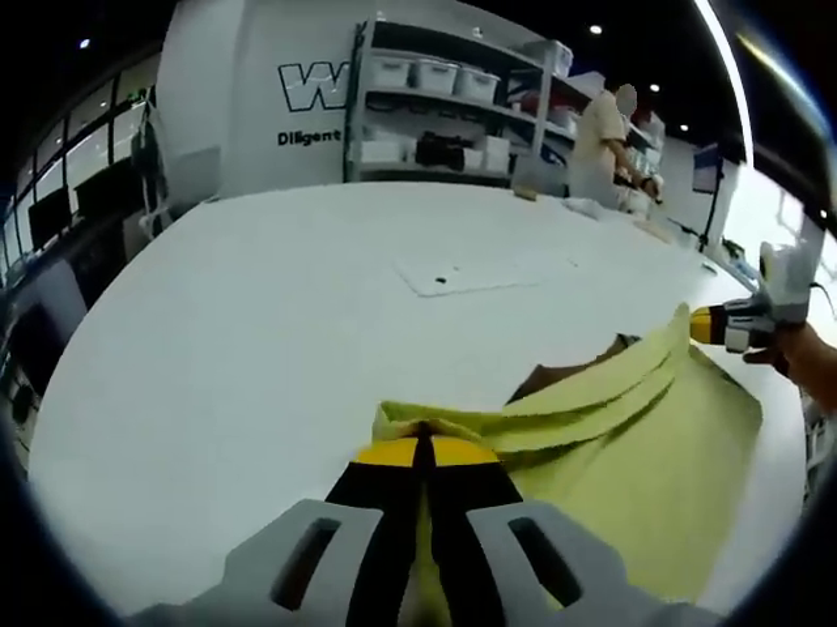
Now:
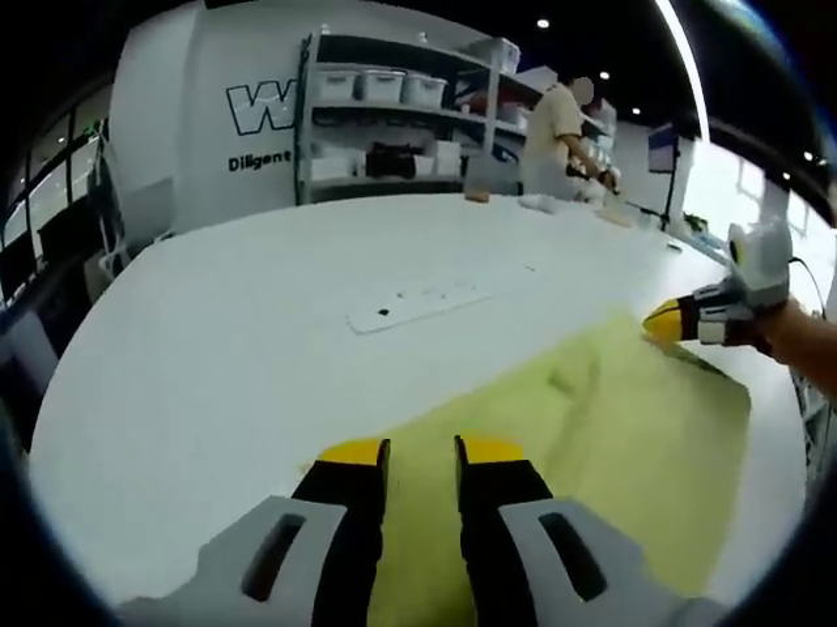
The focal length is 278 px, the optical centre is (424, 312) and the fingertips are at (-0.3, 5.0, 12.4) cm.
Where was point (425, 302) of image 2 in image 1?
[479, 277]
